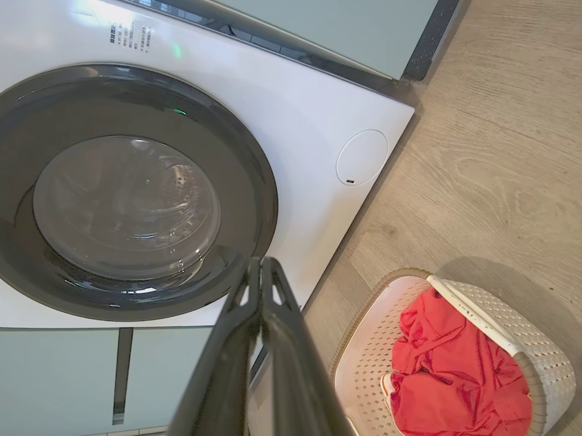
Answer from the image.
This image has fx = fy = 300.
**Question:** Which is nearer in depth, point (409, 419) or the basket @ (539, 352)?
**Answer:** basket @ (539, 352)

**Question:** In this picture, how far from the camera is point (108, 338) in centimeters? No need to be exact. Digits only.
**Answer:** 65

**Question:** How far back from the lens is point (158, 195) in centimeters? No need to be exact. Digits only.
**Answer:** 51

**Question:** What depth does the camera see point (454, 137) at in centimeters? No need to be exact. Digits only.
**Answer:** 54

**Question:** depth of point (397, 280)
Answer in centimeters. No need to be exact. Digits only.
**Answer:** 43

